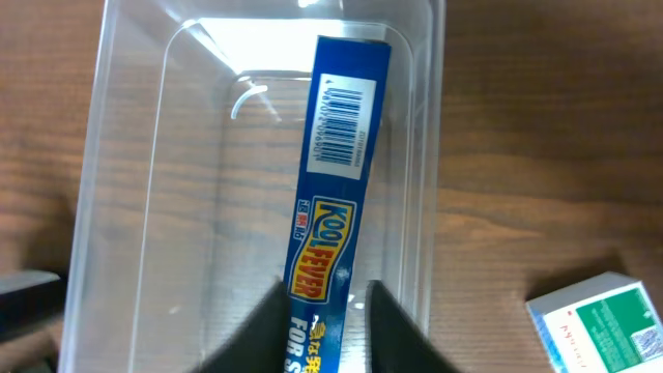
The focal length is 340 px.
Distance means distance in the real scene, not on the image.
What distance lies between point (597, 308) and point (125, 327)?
11.23 inches

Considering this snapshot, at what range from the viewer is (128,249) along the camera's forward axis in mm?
229

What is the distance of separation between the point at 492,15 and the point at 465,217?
132 mm

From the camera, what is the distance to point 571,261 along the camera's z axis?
20.1cm

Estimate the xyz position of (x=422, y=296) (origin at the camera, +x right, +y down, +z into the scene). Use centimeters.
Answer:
(5.8, 6.9, 20.8)

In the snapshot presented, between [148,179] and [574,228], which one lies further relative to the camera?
[148,179]

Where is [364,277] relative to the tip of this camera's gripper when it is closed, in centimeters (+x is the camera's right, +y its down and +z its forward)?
(2.3, 2.3, 11.7)

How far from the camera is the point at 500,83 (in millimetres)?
212

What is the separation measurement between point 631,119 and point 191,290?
0.977ft

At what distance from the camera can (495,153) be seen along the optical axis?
209 millimetres

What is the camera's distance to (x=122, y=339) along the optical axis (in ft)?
0.741

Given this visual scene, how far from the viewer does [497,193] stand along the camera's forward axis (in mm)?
208

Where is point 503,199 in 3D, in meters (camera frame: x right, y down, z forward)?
(0.109, 0.009, 0.207)

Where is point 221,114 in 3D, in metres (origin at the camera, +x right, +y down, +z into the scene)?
(-0.073, -0.048, 0.229)

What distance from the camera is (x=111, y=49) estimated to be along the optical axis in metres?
0.241

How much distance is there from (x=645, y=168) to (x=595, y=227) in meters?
0.046

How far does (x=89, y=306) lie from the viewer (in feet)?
0.753

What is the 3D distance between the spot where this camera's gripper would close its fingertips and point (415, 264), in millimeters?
128

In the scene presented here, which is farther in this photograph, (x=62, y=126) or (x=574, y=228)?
(x=62, y=126)

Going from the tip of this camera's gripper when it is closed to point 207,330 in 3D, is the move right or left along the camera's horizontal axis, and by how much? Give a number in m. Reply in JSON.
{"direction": "left", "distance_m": 0.079}

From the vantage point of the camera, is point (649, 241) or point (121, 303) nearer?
point (649, 241)

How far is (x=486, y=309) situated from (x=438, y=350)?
3.9 centimetres

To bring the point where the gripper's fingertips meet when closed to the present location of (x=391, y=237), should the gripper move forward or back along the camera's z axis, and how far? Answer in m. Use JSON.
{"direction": "forward", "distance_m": 0.118}

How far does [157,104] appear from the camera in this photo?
23.4cm
